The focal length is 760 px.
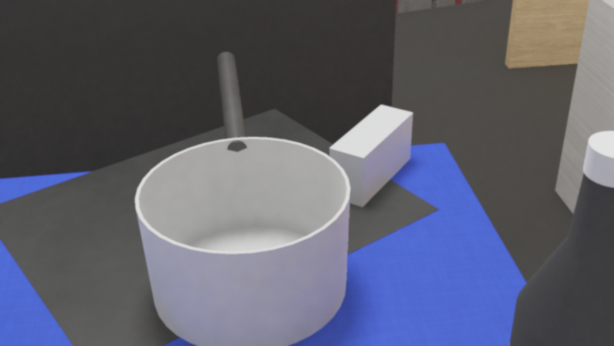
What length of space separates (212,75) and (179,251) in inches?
27.35

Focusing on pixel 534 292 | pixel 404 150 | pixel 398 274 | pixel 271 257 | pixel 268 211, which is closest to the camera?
pixel 534 292

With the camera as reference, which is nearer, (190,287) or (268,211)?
(190,287)

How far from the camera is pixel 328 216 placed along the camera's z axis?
2.582 ft

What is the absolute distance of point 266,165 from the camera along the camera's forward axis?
31.76 inches

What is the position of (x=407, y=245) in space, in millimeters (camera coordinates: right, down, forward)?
(109, 78, 821)

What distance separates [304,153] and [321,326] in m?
0.179

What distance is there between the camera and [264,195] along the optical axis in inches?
32.54

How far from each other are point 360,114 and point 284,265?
29.80 inches

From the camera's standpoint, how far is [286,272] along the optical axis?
64.8 centimetres

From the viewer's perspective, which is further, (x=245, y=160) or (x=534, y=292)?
(x=245, y=160)

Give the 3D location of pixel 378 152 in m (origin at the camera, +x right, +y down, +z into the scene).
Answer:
(0.084, -0.024, 0.884)

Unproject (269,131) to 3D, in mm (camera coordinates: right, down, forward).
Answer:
(-52, -57, 1049)

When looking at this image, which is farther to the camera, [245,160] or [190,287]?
[245,160]

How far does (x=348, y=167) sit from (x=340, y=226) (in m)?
0.196

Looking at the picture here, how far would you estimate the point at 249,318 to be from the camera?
0.665m

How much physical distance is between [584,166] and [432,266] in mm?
402

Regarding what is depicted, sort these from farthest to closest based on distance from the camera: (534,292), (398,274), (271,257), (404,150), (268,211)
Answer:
1. (404,150)
2. (268,211)
3. (398,274)
4. (271,257)
5. (534,292)

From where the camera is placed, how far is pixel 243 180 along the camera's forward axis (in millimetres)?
817

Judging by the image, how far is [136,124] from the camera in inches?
51.99

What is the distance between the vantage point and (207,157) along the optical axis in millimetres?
791

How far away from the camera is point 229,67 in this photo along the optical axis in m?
0.892

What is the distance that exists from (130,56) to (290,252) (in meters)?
0.726
